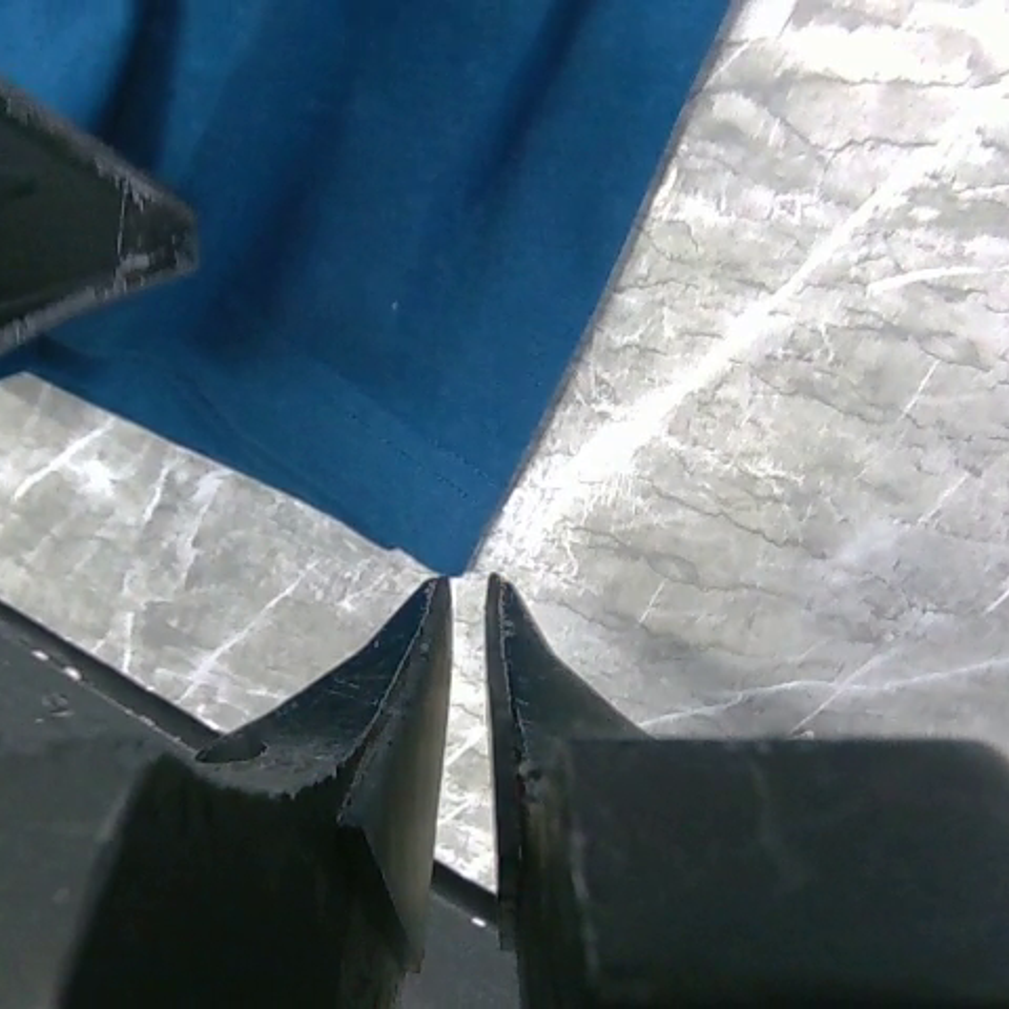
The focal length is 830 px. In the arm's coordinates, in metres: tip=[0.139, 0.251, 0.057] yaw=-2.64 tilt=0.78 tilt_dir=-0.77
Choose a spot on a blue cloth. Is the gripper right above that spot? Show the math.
Blue cloth: at (417, 177)
Going straight down, the gripper lands at: (531, 552)
Gap right in the image ≈ -0.024 m
Gap up in the image ≈ 0.084 m
Image right, in the arm's axes = (cos(yaw), sin(yaw)) = (cos(-2.64), sin(-2.64)) = (-0.877, -0.481)
Image up, in the arm's axes = (-sin(yaw), cos(yaw)) = (0.481, -0.877)
Move = gap right × image right + gap up × image up = -0.024 × (-0.877, -0.481) + 0.084 × (0.481, -0.877) = (0.061, -0.062) m
Target = tip + move = (0.139, 0.251) + (0.061, -0.062) = (0.200, 0.189) m
Distance to move = √(0.061² + (-0.062)²) = 0.087 m
Lined up (within 0.02 m)? 0.087 ≥ 0.02, so no
